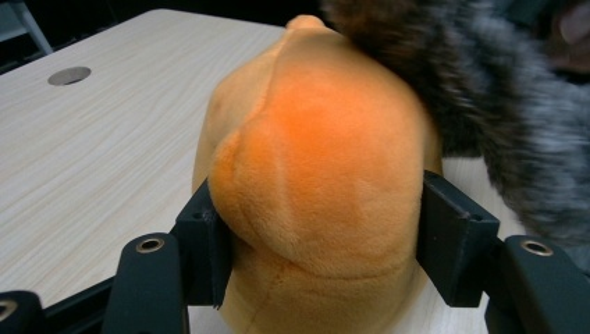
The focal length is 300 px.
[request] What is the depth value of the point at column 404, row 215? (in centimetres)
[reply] 7.7
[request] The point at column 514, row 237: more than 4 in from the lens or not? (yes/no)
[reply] No.
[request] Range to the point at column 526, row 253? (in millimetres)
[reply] 64
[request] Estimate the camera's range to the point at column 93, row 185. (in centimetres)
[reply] 25.5
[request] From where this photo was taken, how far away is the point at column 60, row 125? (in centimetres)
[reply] 31.4
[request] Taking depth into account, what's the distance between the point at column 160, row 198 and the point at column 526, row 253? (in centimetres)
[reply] 24.0
